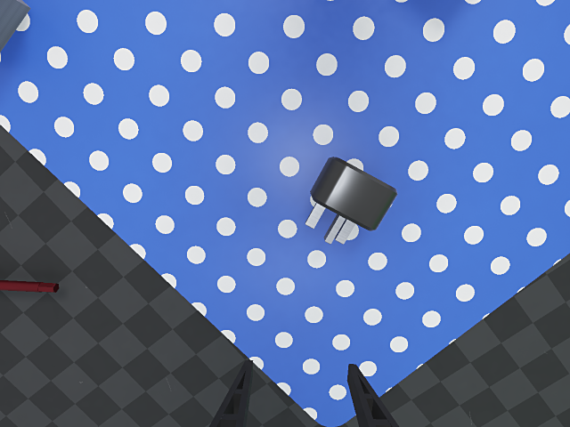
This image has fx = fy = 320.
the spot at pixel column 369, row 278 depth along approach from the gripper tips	9.5 cm
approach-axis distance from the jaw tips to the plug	6.2 cm
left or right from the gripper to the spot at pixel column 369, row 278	Right
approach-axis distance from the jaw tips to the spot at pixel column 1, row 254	10.2 cm
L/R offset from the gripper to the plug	3.0 cm to the right
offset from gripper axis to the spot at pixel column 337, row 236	2.8 cm to the right; 3.1 cm up
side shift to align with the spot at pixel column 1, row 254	20.4 cm to the left
